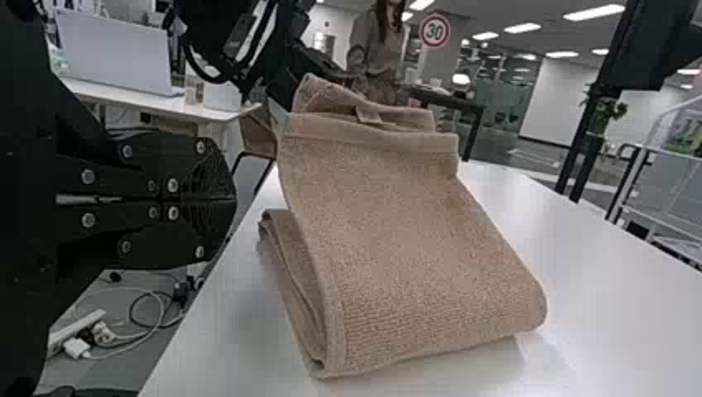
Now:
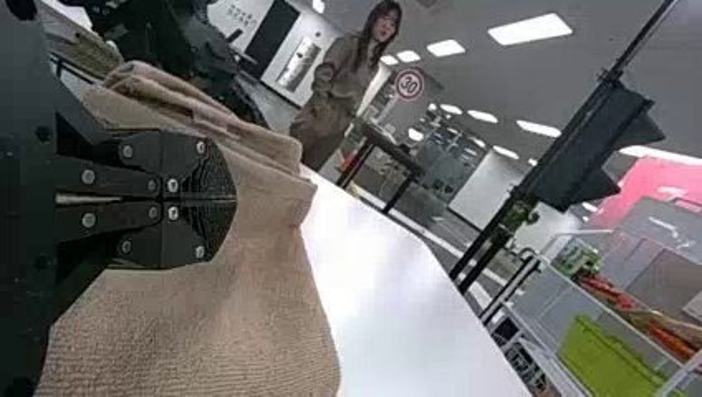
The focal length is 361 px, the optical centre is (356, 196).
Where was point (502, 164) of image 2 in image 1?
[562, 68]
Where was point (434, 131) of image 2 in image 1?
[479, 66]
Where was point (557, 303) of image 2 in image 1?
[686, 187]
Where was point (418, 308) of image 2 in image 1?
[552, 231]
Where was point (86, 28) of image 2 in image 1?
[165, 110]
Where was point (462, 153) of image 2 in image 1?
[514, 75]
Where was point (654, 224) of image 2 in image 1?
out of view
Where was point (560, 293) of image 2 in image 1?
[686, 175]
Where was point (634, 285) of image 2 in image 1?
out of view
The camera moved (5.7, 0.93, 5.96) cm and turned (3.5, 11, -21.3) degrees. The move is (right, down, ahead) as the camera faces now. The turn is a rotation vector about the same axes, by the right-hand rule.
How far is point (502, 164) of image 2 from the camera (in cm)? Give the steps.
Match in image 1: (562, 68)
Lens distortion: small
Corrected for the turn = (562, 68) rotated by (-3.5, -11, 21.3) degrees = (502, 165)
Shift in y = 165 - 164 = 1 px, too small to triangulate
Depth by eye ≈ 718.0 cm
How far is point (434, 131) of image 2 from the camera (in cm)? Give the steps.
Match in image 1: (479, 66)
Lens distortion: small
Corrected for the turn = (479, 66) rotated by (-3.5, -11, 21.3) degrees = (437, 133)
Shift in x = 437 - 434 = 3 px, too small to triangulate
Depth by eye ≈ 687.6 cm
